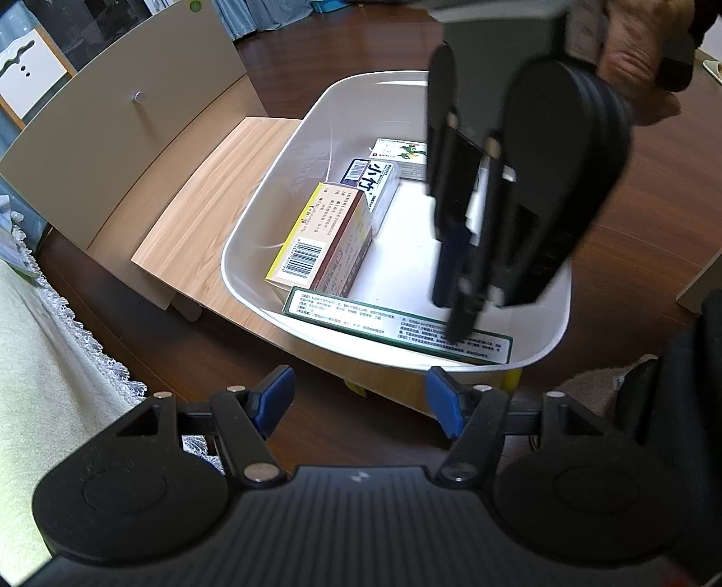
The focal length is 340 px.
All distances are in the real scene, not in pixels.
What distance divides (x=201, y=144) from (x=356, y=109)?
1.046 feet

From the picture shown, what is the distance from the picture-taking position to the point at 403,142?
38.5 centimetres

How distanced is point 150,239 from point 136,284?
0.09 m

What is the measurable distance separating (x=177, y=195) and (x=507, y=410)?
59.8cm

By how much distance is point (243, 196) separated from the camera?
0.46 metres

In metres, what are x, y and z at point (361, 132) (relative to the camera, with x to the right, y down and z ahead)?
(-0.008, -0.211, 0.382)

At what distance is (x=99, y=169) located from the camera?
35.0 cm

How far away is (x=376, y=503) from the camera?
0.178ft

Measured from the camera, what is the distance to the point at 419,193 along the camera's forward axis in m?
0.37

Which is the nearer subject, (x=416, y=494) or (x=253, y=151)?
(x=416, y=494)

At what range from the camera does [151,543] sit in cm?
3.6

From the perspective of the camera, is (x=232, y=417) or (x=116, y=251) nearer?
(x=232, y=417)

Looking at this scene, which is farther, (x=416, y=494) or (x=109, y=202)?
(x=109, y=202)

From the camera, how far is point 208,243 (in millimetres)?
434

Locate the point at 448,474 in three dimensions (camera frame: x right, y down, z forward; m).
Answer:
(0.017, 0.036, 0.063)

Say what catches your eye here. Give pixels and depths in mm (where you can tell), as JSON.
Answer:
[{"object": "wooden bench", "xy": [212, 189], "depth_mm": 483}, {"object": "smooth white oval plastic tub", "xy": [289, 149]}]

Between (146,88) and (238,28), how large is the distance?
215.0 centimetres

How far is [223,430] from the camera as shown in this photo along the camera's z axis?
0.252 ft
